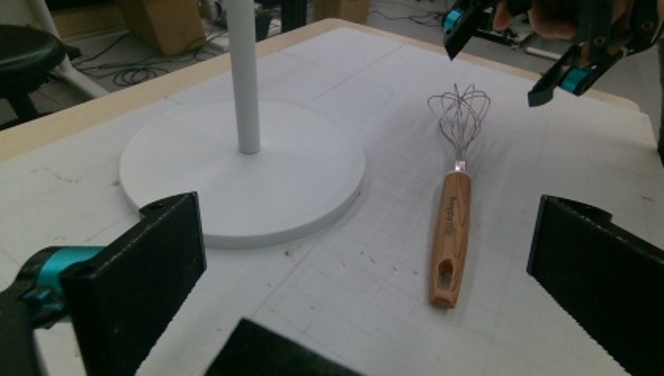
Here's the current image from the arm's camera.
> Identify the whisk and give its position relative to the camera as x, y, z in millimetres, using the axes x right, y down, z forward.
(161, -99, 429)
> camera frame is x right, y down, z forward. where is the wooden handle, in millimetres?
(87, 25, 244)
